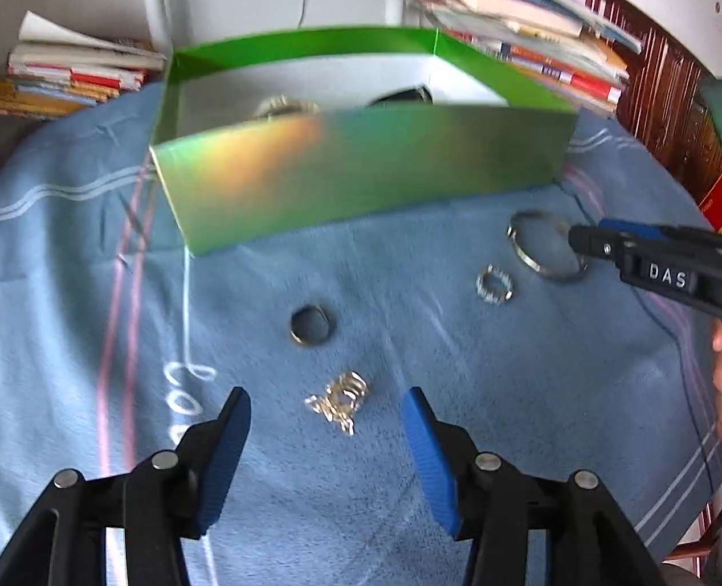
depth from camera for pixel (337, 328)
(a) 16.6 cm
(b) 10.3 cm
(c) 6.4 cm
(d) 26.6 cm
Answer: (a)
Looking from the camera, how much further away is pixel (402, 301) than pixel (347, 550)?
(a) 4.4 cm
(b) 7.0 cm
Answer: (b)
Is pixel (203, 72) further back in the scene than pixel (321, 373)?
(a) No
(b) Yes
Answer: (b)
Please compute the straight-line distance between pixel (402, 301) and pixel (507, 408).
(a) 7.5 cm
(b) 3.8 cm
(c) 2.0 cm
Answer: (a)
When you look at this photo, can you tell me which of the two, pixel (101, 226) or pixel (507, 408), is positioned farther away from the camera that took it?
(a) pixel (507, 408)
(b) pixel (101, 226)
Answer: (b)
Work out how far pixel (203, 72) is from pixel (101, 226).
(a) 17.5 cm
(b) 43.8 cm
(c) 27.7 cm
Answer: (a)
